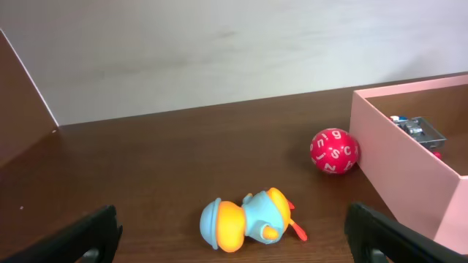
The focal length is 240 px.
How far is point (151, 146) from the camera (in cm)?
50.1
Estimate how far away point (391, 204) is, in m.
0.273
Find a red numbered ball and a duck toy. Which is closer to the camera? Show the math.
Red numbered ball: at (333, 145), depth ≈ 31.9 cm
Duck toy: at (259, 220), depth ≈ 24.9 cm
Comparison: 24.9 < 31.9
Answer: duck toy
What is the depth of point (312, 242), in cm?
25.9
